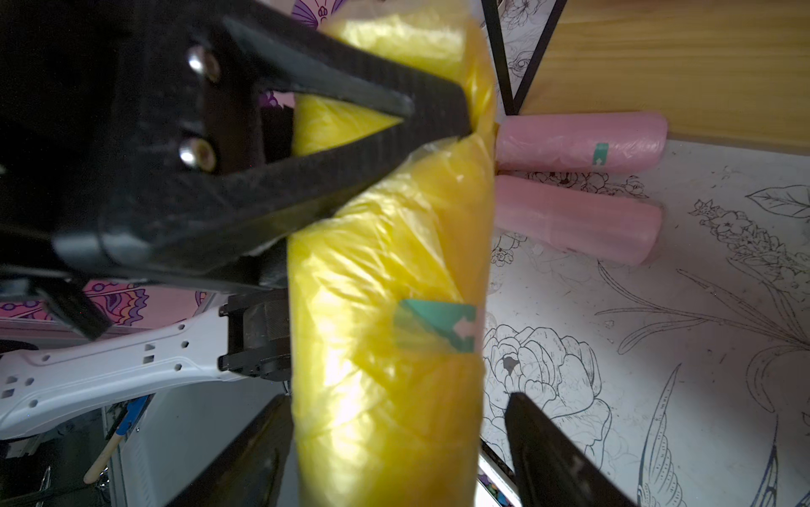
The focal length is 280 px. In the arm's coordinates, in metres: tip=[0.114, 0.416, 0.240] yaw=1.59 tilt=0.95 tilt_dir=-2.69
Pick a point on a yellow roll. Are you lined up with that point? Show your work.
Yellow roll: at (386, 272)
Where the gripper would land if lowered vertically: (516, 381)
Offset right in the picture ≈ 0.017 m (as if seen from straight overhead; perspective puts the point's pixel left of the landing spot)
Offset up in the picture ≈ 0.034 m
Picture right, in the arm's axes = (cos(yaw), sin(yaw)) = (cos(1.59), sin(1.59)) = (-0.019, 1.000)
Picture up, in the arm's axes = (-sin(yaw), cos(yaw)) = (-1.000, -0.019)
Move = offset right × picture right + offset up × picture up = 0.017 × (-0.019, 1.000) + 0.034 × (-1.000, -0.019) = (-0.034, 0.016) m
Goal = tip + move = (0.114, 0.416) + (-0.034, 0.016) = (0.080, 0.432) m
Length of the move = √((-0.034)² + 0.016²) = 0.038 m
Lined up (within 0.02 m)? 0.038 ≥ 0.02, so no
